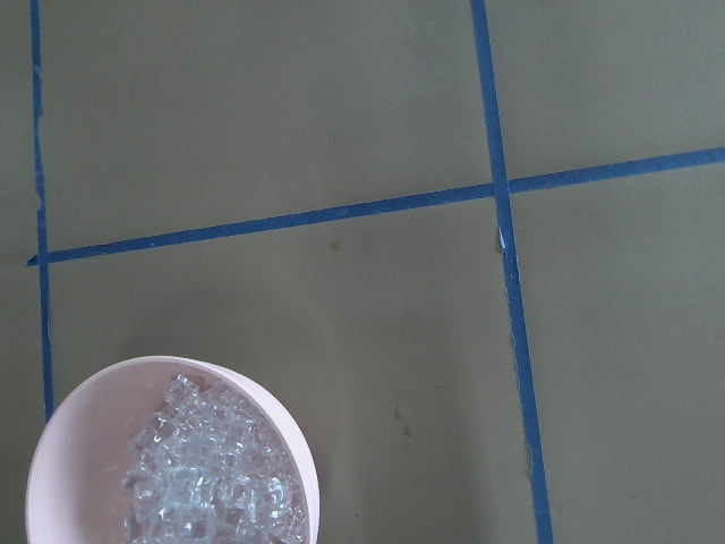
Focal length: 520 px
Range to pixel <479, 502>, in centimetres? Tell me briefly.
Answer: Maybe 37.5 cm.
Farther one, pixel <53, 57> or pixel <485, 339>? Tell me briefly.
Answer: Pixel <53, 57>, it's more distant.
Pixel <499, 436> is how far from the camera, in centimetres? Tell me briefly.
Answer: Somewhere near 37.5 cm.
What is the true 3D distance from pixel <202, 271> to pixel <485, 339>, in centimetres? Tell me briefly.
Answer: They're about 23.6 cm apart.
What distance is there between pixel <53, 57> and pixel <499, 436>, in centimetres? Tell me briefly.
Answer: Around 51.4 cm, point to point.
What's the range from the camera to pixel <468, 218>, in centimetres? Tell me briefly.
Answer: 39.0 cm or so.
